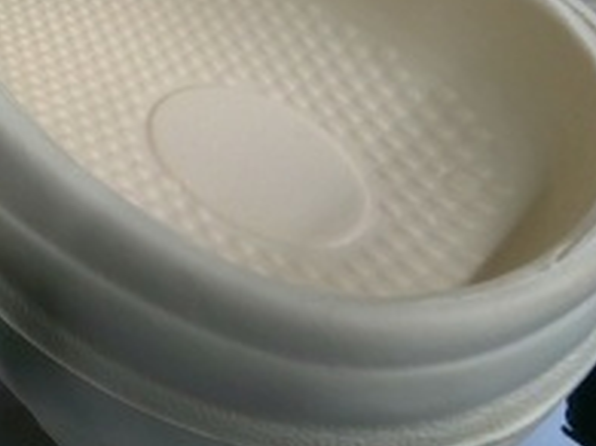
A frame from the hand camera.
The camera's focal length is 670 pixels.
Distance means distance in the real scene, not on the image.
Between the spot at (316,410) and the spot at (181,407), how far is it? Answer in a sentence.
=> The straight-line distance between the spot at (181,407) and the spot at (316,410) is 0.5 in.
closer to camera: the spot at (209,41) or the spot at (316,410)? Answer in a sentence.
=> Of the spot at (209,41) and the spot at (316,410), nearest the camera position is the spot at (316,410).
Identify the one closer to the camera: the spot at (316,368) or the spot at (404,154). Answer in a sentence.
=> Out of the spot at (316,368) and the spot at (404,154), closest to the camera is the spot at (316,368).
How far is the spot at (178,267) from me, looking through this camera? Answer in a sentence.
=> The spot at (178,267) has a depth from the camera of 2.3 in.
What depth does the camera see the spot at (181,407) at? Answer in a sentence.
=> The distance between the lens and the spot at (181,407) is 2.6 in.
Find the distance between the spot at (536,273) and the camera. Answer in a sentence.
=> From where the picture was taken, the spot at (536,273) is about 2.9 in away.
how far is the spot at (536,273) from the spot at (178,267) in real life
Answer in a sentence.
=> From the spot at (178,267) to the spot at (536,273) it is 1.5 in.
